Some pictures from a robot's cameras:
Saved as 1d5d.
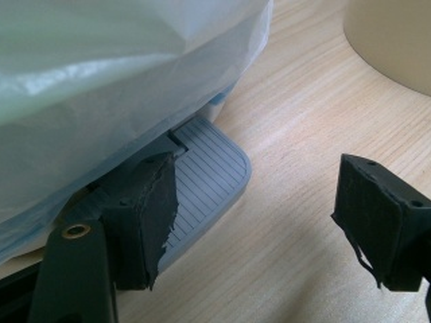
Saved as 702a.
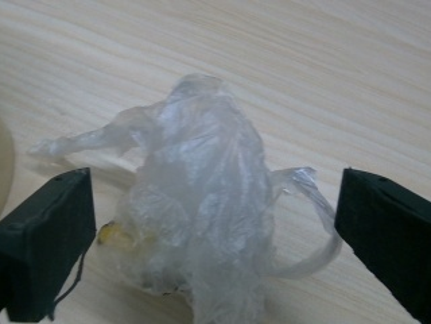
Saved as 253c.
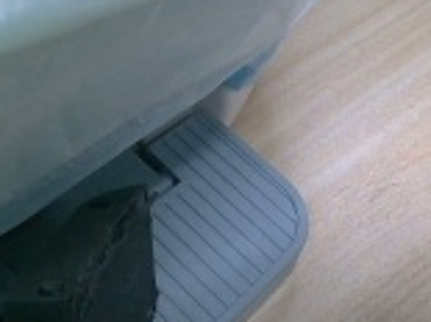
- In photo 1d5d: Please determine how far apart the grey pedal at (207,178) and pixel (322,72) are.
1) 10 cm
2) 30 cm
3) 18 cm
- 1
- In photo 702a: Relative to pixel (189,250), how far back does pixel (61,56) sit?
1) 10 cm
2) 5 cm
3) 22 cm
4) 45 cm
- 1
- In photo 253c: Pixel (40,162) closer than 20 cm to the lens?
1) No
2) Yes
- 2
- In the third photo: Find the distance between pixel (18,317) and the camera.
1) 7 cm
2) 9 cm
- 1
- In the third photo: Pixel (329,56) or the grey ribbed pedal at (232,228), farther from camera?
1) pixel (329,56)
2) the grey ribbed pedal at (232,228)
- 1
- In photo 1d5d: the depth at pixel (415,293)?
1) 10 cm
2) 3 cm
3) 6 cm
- 1
